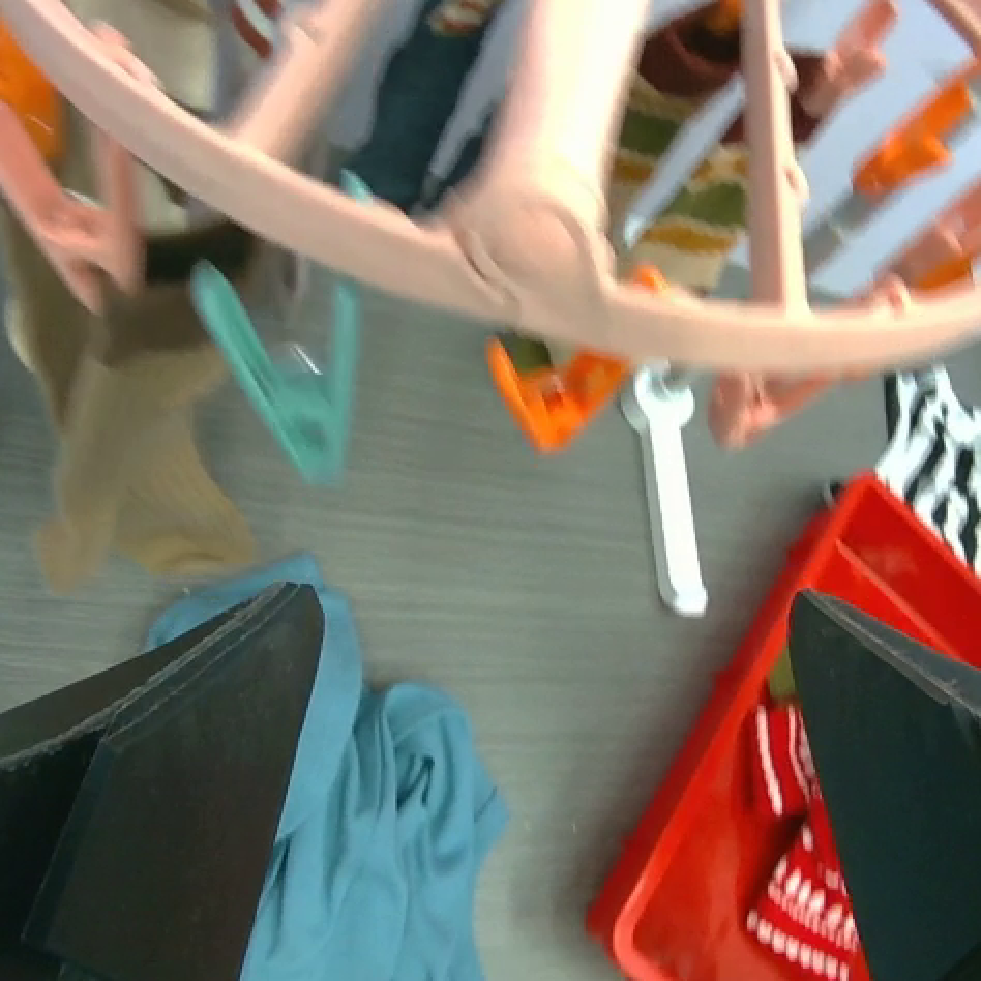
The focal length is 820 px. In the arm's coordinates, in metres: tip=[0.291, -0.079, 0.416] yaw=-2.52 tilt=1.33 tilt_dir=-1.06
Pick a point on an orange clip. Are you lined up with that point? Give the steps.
Orange clip: pixel (913, 150)
Going straight down, the gripper lands at: (284, 789)
Gap right in the picture ≈ 0.156 m
Gap up in the picture ≈ 0.204 m
Picture right, in the arm's axes = (cos(yaw), sin(yaw)) = (cos(-2.52), sin(-2.52)) = (-0.813, -0.582)
Picture up, in the arm's axes = (-sin(yaw), cos(yaw)) = (0.582, -0.813)
Move = gap right * picture right + gap up * picture up = 0.156 * (-0.813, -0.582) + 0.204 * (0.582, -0.813) = (-0.008, -0.257) m
New position = tip + move = (0.291, -0.079) + (-0.008, -0.257) = (0.283, -0.336) m
Distance to move = sqrt((-0.008)^2 + (-0.257)^2) = 0.257 m
Lined up (within 0.02 m)? 0.257 >= 0.02, so no
